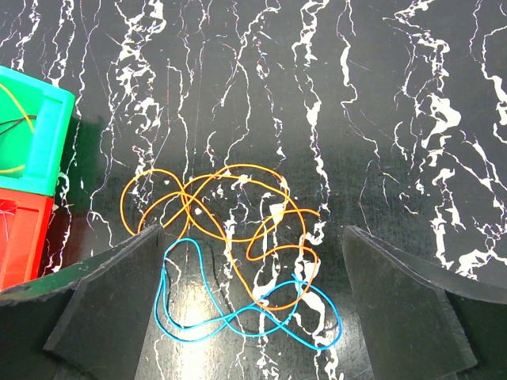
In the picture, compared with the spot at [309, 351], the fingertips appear higher.
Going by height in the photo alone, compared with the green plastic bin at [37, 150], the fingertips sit lower.
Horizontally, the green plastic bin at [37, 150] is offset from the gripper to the left.
